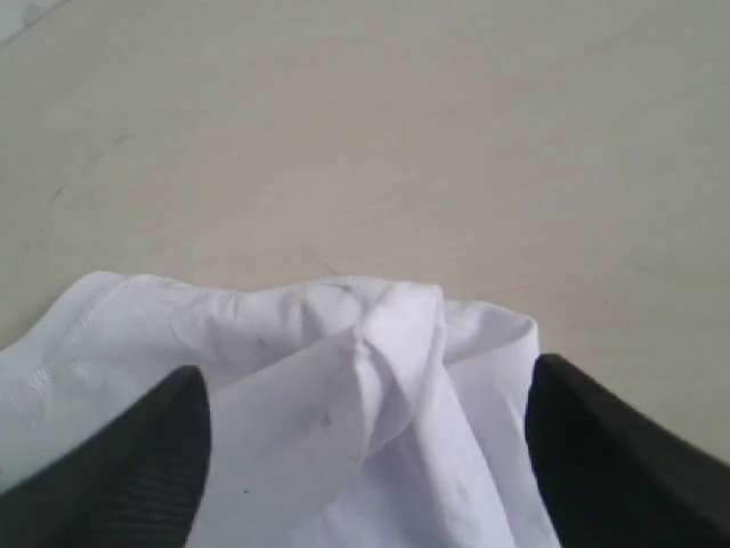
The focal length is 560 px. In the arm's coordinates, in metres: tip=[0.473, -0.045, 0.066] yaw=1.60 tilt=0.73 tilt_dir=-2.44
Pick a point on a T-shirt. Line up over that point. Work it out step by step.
T-shirt: pixel (376, 344)
Where the gripper would land: (446, 397)
Error right in the picture ≈ -0.018 m
Error up in the picture ≈ 0.016 m
Picture right, in the arm's axes = (cos(yaw), sin(yaw)) = (cos(1.60), sin(1.60)) = (-0.029, 1.000)
Picture up, in the arm's axes = (-sin(yaw), cos(yaw)) = (-1.000, -0.029)
Move = error right * picture right + error up * picture up = -0.018 * (-0.029, 1.000) + 0.016 * (-1.000, -0.029) = (-0.015, -0.018) m
New position = tip + move = (0.473, -0.045) + (-0.015, -0.018) = (0.458, -0.063) m
Length of the move = sqrt((-0.015)^2 + (-0.018)^2) = 0.023 m
Lined up to begin with (within 0.02 m)? 0.023 >= 0.02, so no
